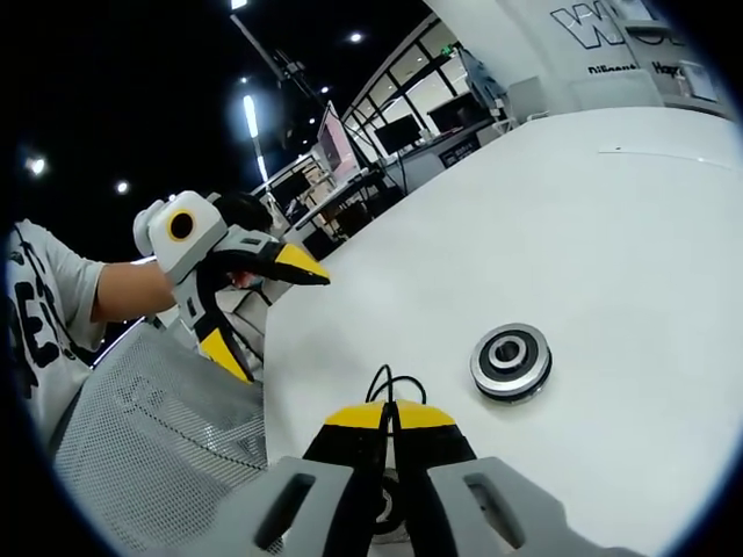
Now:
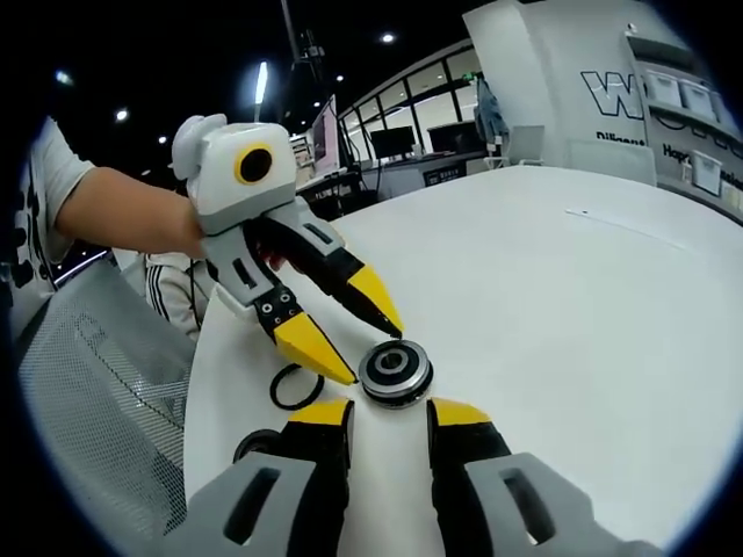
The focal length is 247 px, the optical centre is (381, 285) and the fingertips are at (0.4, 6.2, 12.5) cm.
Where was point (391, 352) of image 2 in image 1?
[506, 341]
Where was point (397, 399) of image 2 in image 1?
[518, 391]
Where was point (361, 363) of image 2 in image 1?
[472, 357]
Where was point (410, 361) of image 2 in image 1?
[528, 350]
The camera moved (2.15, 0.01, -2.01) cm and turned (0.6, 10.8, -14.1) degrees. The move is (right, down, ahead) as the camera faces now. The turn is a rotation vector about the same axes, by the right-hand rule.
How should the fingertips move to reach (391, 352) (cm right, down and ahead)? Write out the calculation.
In image 1: (506, 341)
Lens distortion: too large to triangulate
Depth by eye ~ 14.0 cm
Right of the camera = (x - centre x) * depth / focal length = (391 - 381) * 14.0 / 247 = 0.6 cm
Down from the camera = (y - centre y) * depth / focal length = (352 - 285) * 14.0 / 247 = 3.8 cm
From the fingertips = (right, down, depth) - fingertips = (0.6, 3.8, 14.0) - (0.4, 6.2, 12.5) = (0.2, -2.4, 1.5) cm
Is that point where the fingertips would close? no
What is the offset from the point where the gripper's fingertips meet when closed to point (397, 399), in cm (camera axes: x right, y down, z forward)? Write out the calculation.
In image 1: (518, 391)
Lens distortion: too large to triangulate
Depth by eye ~ 12.2 cm
Right of the camera ~ 0.9 cm
Down from the camera ~ 6.1 cm
From the fingertips = (right, down, depth) - fingertips = (0.9, 6.1, 12.2) - (0.4, 6.2, 12.5) = (0.5, -0.1, -0.3) cm
Is that point where the fingertips would close? yes
